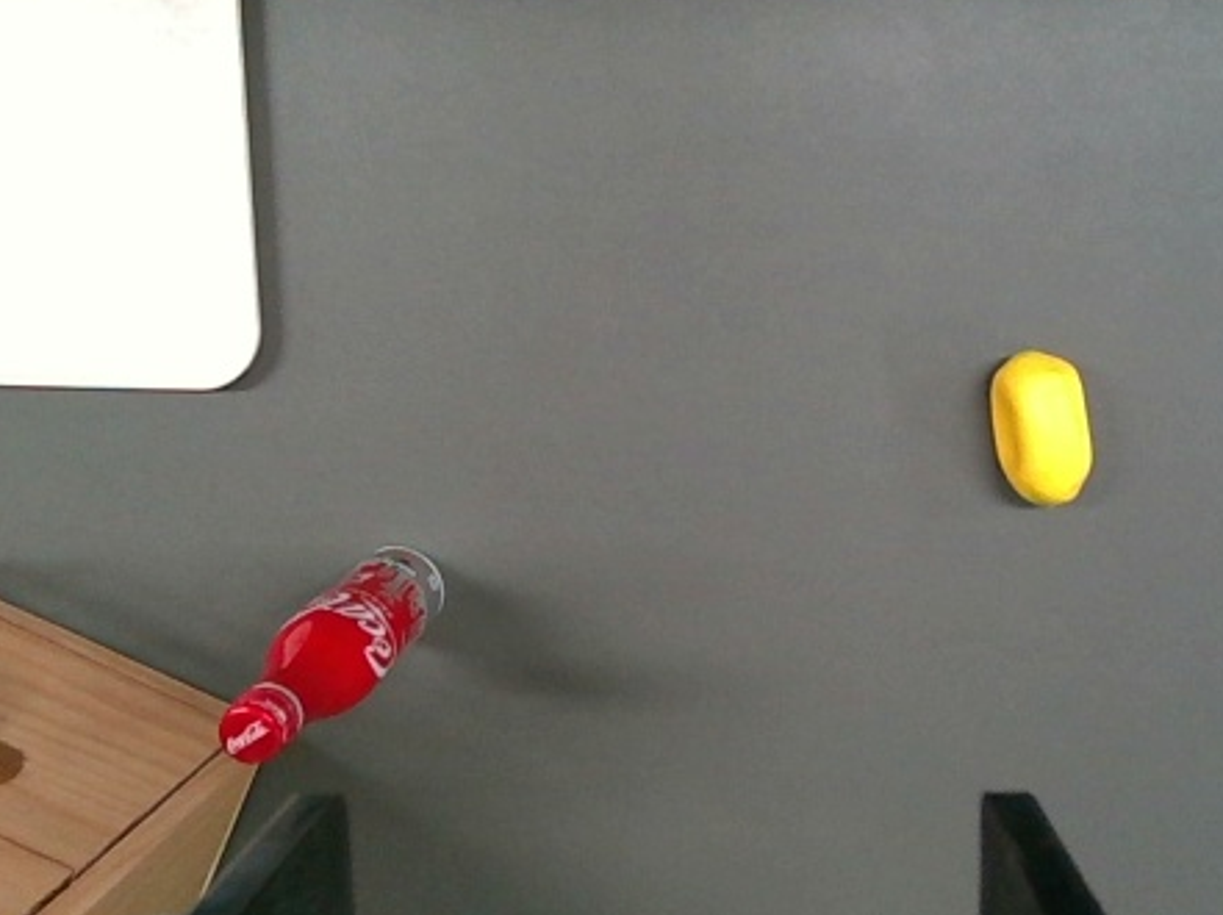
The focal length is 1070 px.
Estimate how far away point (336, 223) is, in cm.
57.7
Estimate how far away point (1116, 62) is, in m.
0.55
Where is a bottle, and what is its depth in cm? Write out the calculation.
Position in the image: (334, 652)
Edges: (291, 618), (367, 694)
Size in the image = √((367 − 291)² + (694 − 618)²) = 107 px
Physical size ≈ 5.2 cm
Depth = focal length × physical size ÷ size in the image = 1070 × 5.2 ÷ 107 = 52.0 cm
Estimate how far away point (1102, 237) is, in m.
0.57
